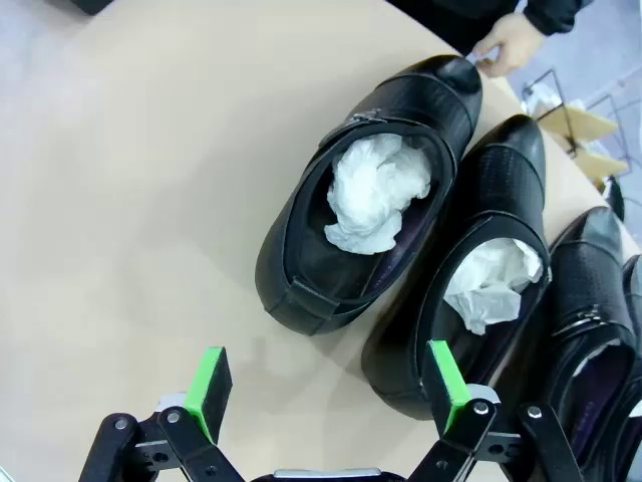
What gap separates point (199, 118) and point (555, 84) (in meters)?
1.67

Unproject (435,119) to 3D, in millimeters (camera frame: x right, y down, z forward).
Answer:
(75, -83, 220)

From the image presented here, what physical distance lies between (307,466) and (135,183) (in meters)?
0.25

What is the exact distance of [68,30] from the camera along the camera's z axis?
10.13 inches

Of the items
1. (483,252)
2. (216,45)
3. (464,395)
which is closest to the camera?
(464,395)

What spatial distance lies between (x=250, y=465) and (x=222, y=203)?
7.68 inches

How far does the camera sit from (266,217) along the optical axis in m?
0.26

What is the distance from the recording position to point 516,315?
0.653ft

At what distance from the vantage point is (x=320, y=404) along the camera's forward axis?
247 millimetres

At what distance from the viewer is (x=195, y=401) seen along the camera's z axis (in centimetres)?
10.2

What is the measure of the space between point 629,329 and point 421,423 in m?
0.18

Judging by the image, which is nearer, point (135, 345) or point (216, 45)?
point (135, 345)

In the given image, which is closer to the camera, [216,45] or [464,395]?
[464,395]

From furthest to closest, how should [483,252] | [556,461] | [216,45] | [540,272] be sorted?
[216,45]
[483,252]
[540,272]
[556,461]

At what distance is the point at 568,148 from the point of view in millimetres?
1157

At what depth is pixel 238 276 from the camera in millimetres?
252

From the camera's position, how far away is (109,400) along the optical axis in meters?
0.22

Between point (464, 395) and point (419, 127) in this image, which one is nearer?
point (464, 395)

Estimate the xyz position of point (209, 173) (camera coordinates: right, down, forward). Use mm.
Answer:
(-83, -56, 260)

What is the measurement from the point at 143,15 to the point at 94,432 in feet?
1.21

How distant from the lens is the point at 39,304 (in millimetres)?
223

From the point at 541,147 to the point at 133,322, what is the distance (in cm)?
36.1

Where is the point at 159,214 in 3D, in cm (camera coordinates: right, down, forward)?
(-11.8, -2.5, 25.0)
